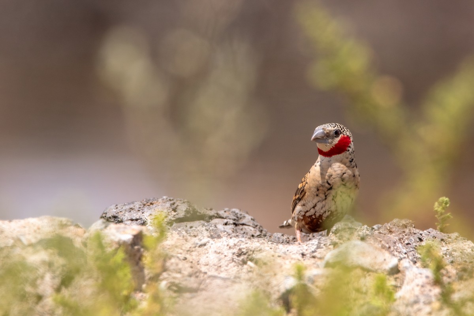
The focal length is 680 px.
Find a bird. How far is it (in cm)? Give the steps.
Location: (326, 183)
Opposite edges: (300, 241), (345, 127)
Span in pixels = √((345 - 300)² + (241 - 127)²) = 123 px
True span ≈ 10.0 cm
Distance = focal length · true span / span in pixels = 680 · 10.0 / 123 = 55.3 cm
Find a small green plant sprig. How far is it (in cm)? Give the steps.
Location: (442, 213)
Opposite edges: (442, 196), (442, 232)
Span in pixels = 232 - 196 = 36 px
True span ≈ 2.4 cm
Distance = focal length · true span / span in pixels = 680 · 2.4 / 36 = 45.3 cm
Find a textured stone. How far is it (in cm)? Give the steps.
Location: (362, 257)
Opposite edges: (328, 253), (397, 262)
Span in pixels = √((397 - 328)² + (262 - 253)²) = 70 px
True span ≈ 4.3 cm
Distance = focal length · true span / span in pixels = 680 · 4.3 / 70 = 41.8 cm
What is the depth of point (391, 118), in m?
0.30
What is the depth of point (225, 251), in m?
0.45
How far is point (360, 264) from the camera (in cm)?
41.5
